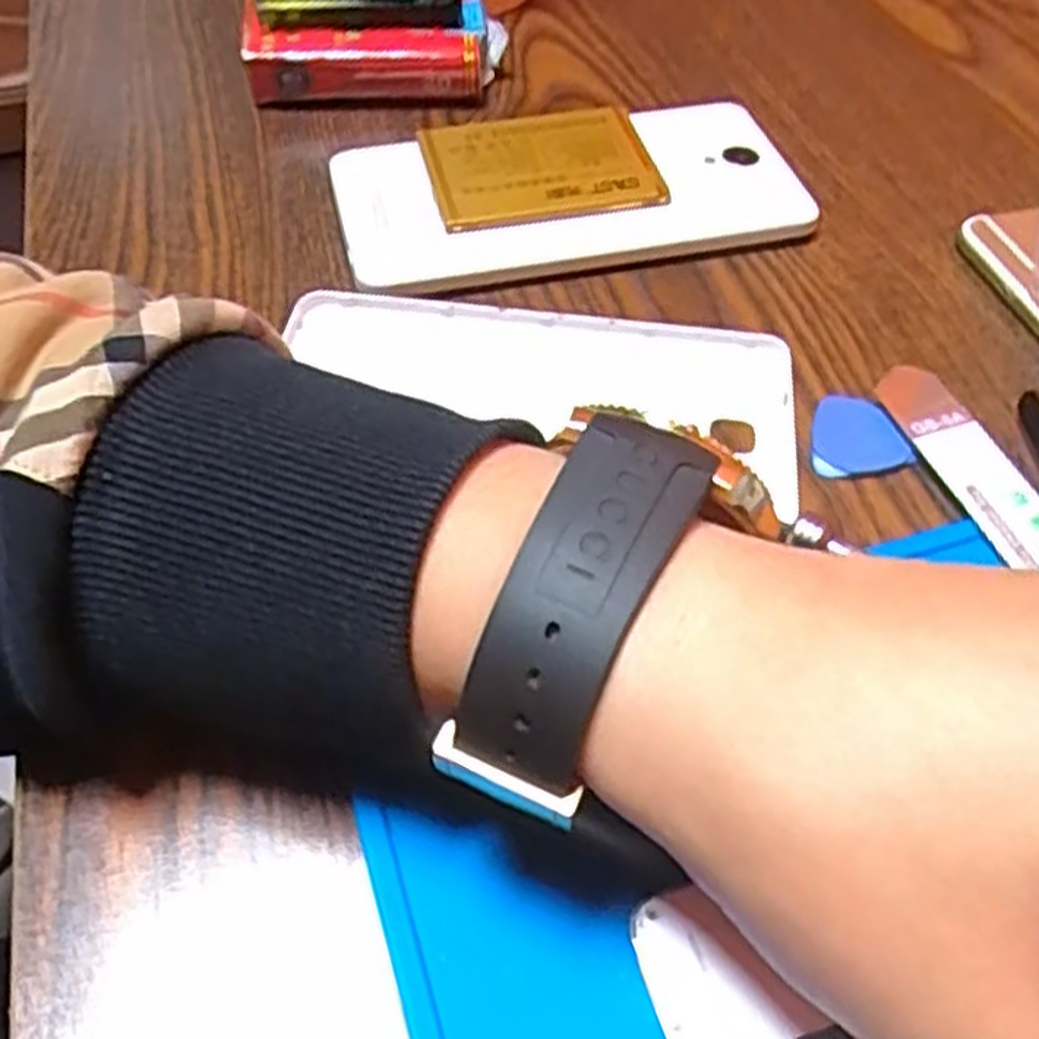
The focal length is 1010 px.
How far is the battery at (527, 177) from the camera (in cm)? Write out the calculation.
Opposite edges: (431, 187), (651, 156)
Actual size ≈ 7.3 cm
Apparent size = √((651 - 431)² + (187 - 156)²) = 222 px
Depth = focal length · actual size / apparent size = 1010 · 7.3 / 222 = 33.2 cm
